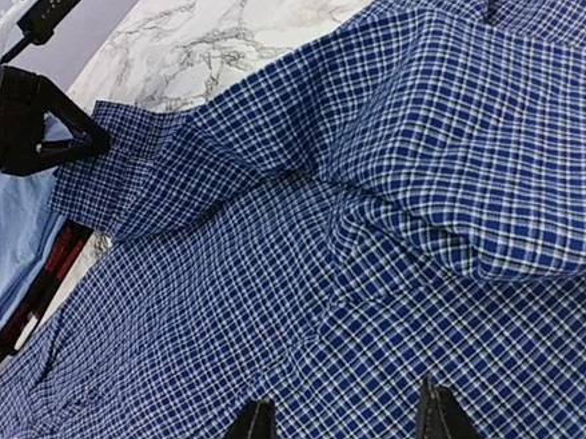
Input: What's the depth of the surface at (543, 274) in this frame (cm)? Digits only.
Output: 12.9
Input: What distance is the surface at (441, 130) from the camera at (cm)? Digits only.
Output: 15.8
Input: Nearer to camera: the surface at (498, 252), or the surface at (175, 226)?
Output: surface at (498, 252)
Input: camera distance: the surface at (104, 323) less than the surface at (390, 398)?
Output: No
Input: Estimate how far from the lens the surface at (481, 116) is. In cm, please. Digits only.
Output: 15.8
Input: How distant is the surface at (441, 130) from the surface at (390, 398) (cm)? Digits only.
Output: 10.2
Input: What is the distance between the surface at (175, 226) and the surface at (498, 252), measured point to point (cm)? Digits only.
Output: 19.0
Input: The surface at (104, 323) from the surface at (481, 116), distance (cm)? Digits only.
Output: 26.0
